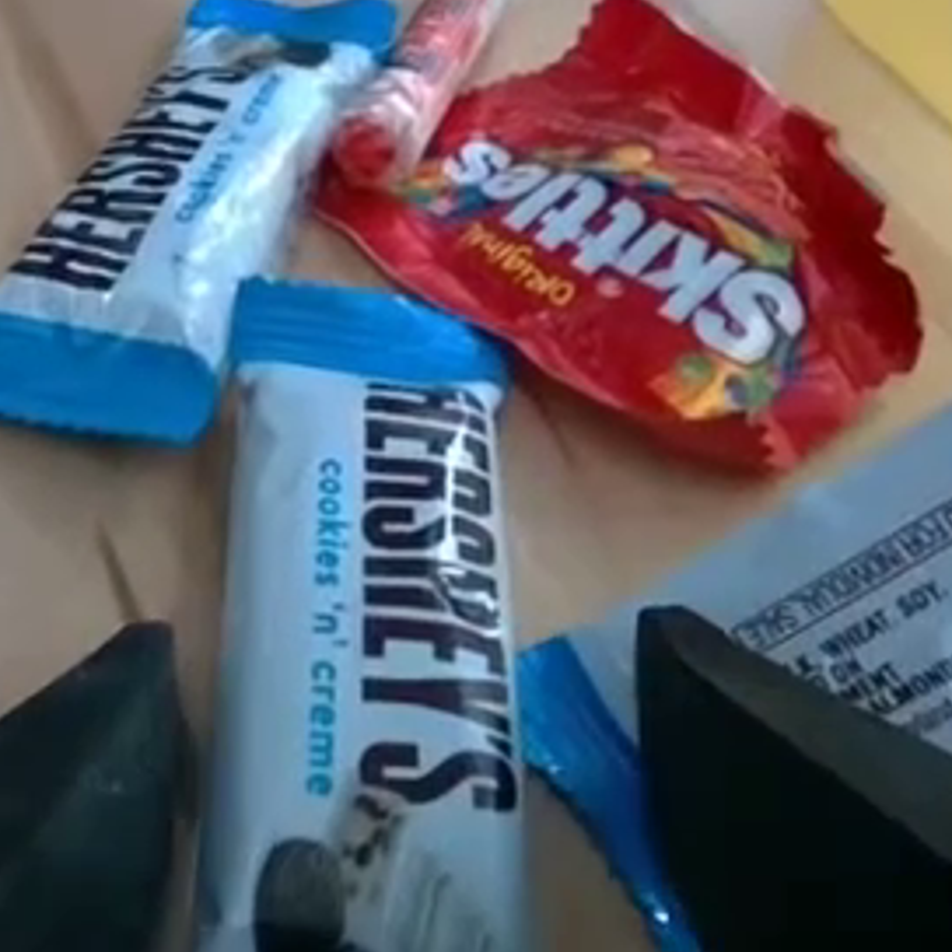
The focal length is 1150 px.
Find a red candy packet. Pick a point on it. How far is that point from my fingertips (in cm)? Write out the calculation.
Where the fingertips would meet: pixel (433, 681), depth ~ 10.9 cm
Red candy packet: pixel (631, 215), depth ~ 15.1 cm
Forward = object depth - fingertip depth = 15.1 - 10.9 = 4.2 cm
Right of the fingertips ~ 3.1 cm
Down from the fingertips ~ -5.5 cm
Straight-line distance = sqrt(forward**2 + right**2 + down**2) = sqrt(4.2**2 + 3.1**2 + (-5.5)**2) = 7.6 cm
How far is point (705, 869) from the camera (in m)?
0.09
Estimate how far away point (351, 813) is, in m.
0.10
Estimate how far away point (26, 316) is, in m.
0.13
